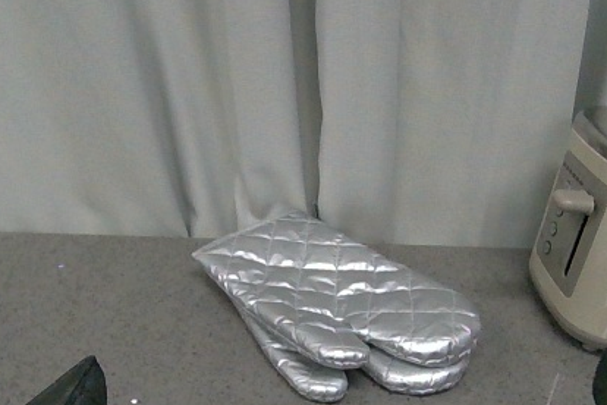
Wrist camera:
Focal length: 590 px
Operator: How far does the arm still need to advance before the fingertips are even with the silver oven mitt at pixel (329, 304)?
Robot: ~36.5 centimeters
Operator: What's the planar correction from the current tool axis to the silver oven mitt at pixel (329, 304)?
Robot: right 2.7 centimeters, down 23.4 centimeters
